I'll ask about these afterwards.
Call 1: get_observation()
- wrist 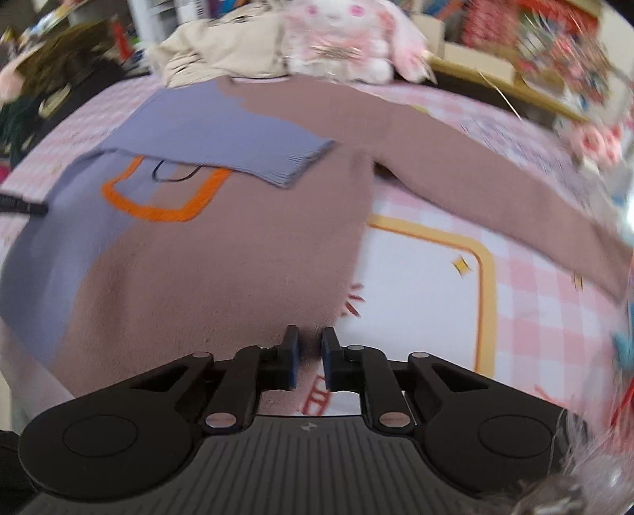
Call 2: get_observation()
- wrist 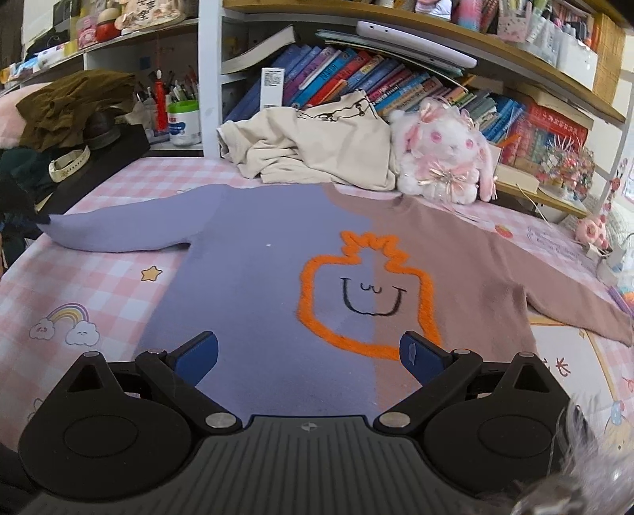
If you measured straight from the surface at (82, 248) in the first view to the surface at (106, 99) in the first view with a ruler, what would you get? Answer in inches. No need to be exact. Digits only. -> 21
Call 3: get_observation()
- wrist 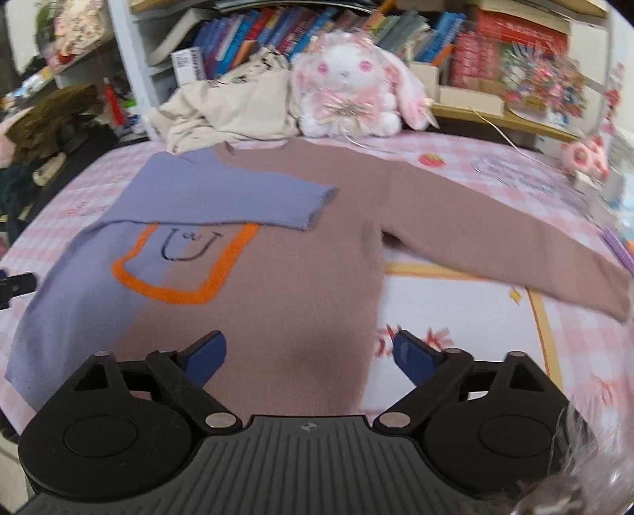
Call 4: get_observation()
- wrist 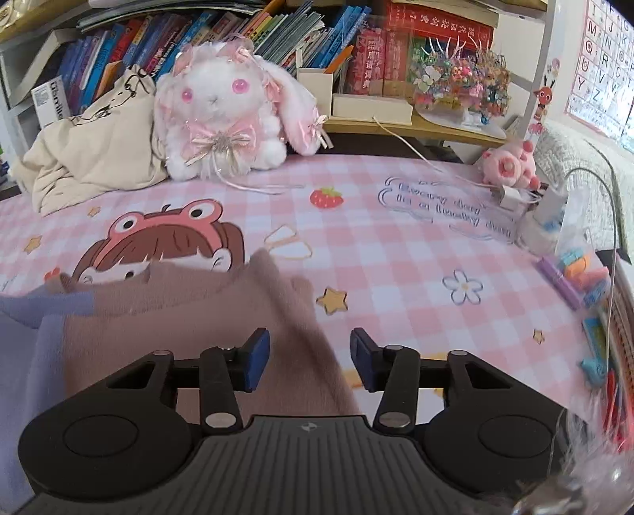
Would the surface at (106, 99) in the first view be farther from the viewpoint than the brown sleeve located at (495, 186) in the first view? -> yes
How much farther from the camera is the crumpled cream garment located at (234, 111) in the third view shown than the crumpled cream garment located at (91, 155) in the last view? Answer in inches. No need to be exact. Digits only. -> 5
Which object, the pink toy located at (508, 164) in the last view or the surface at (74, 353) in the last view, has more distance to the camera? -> pink toy located at (508, 164) in the last view
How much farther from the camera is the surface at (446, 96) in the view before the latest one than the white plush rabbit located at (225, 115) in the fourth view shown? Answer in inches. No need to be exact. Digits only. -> 5
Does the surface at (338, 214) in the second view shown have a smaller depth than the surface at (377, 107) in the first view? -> no
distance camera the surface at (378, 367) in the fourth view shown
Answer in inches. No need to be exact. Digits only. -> 4
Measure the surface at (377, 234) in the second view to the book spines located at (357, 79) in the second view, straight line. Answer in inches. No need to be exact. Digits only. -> 14
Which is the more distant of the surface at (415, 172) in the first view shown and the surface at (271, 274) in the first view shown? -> surface at (415, 172) in the first view shown
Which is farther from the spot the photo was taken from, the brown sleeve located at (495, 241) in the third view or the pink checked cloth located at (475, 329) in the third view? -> brown sleeve
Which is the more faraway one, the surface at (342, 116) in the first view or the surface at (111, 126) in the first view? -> surface at (111, 126) in the first view
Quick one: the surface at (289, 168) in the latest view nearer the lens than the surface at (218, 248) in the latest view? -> no
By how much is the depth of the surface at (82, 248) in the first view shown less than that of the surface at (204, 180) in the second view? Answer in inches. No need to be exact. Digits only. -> 11
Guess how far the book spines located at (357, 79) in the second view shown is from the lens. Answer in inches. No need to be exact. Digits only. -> 20
